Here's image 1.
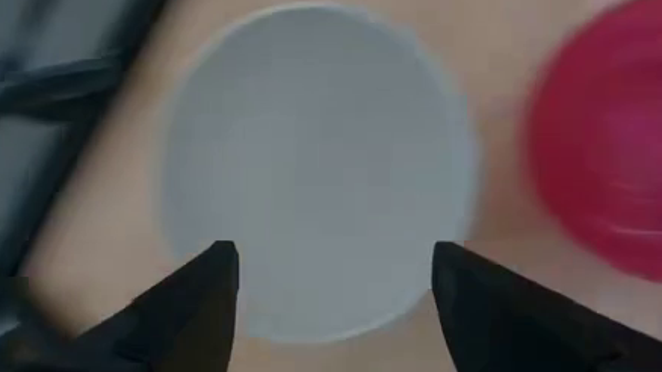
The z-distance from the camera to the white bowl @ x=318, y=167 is 11.3 in.
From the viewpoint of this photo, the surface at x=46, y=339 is 12.5 in away.
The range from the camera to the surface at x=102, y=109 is 12.7 in.
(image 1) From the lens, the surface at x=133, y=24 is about 12.1 in away.
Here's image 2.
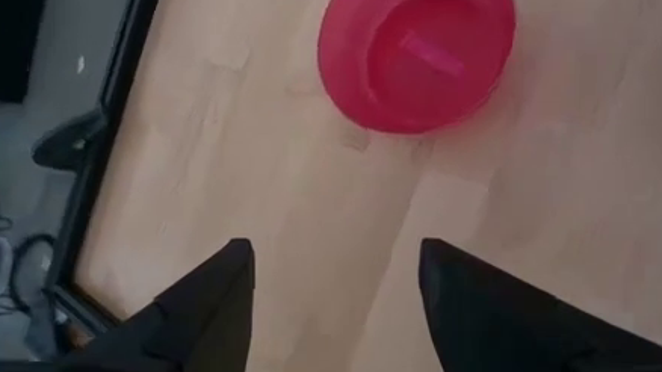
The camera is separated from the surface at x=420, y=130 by 11.9 in.
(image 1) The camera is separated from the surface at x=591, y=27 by 8.1 in.
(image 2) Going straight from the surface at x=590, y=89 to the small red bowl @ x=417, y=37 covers 4.3 in.
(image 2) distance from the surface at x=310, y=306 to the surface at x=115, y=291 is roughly 8.5 in
